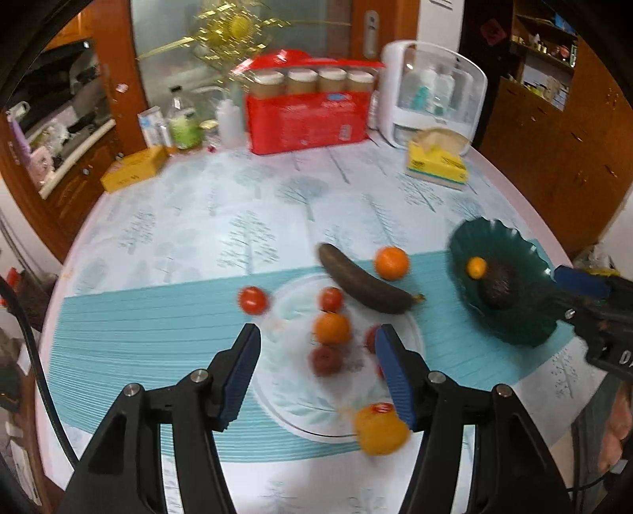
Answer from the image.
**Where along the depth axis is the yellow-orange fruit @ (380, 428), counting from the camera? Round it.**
about 17 centimeters

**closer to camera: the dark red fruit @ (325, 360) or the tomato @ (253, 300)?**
the dark red fruit

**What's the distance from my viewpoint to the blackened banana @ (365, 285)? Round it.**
about 27 centimeters

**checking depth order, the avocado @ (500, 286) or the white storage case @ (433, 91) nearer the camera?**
the avocado

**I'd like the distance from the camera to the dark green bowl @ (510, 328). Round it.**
about 25 centimeters

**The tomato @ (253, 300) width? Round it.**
about 4 centimeters

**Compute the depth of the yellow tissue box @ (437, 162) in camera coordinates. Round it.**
about 42 centimeters

